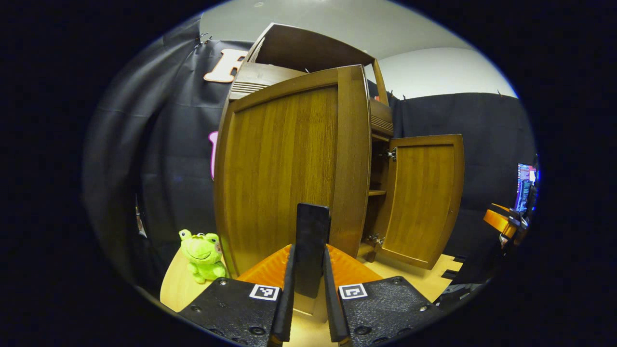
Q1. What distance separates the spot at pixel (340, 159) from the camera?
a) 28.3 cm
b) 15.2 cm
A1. b

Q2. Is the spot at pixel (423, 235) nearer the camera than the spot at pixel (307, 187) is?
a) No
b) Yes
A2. a

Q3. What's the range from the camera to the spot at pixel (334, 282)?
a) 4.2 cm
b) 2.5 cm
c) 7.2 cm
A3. c

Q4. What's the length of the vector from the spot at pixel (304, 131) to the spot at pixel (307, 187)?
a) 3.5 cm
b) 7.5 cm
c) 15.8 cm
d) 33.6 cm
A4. b

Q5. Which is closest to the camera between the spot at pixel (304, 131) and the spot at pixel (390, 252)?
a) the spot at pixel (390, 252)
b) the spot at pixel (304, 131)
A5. b

